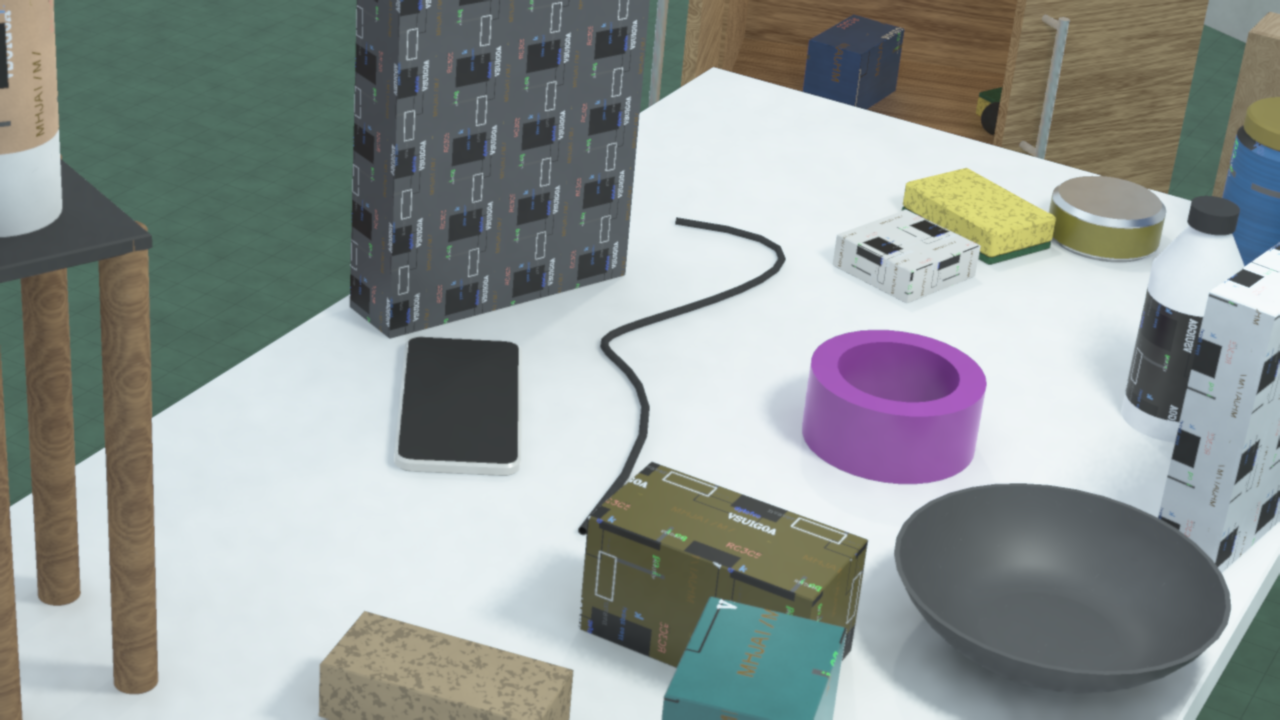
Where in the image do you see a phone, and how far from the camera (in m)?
(460, 407), 1.410 m

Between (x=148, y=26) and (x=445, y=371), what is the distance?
3147 millimetres

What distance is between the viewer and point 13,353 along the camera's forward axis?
3.27 meters

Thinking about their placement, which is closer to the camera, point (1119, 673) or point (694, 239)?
point (1119, 673)

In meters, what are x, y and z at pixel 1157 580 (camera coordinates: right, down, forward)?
(0.289, 0.123, 1.280)

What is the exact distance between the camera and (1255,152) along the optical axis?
5.244 ft

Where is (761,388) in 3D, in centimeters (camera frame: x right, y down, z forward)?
(7.9, 1.8, 147.9)

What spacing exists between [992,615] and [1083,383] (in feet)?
0.98

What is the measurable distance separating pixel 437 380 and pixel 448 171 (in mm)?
136

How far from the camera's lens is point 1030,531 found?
1.31m

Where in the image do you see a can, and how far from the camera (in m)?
(1107, 218), 1.673 m

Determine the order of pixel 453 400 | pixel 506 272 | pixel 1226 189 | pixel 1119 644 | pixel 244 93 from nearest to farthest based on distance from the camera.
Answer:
1. pixel 1119 644
2. pixel 453 400
3. pixel 506 272
4. pixel 1226 189
5. pixel 244 93

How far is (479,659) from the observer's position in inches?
45.03

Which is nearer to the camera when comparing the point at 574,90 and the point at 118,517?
the point at 118,517

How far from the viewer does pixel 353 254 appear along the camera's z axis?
1.51 meters

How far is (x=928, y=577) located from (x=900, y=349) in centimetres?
22.2

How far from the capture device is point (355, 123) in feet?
4.80

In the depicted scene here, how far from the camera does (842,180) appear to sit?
1779 mm

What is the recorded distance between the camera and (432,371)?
144.7 cm
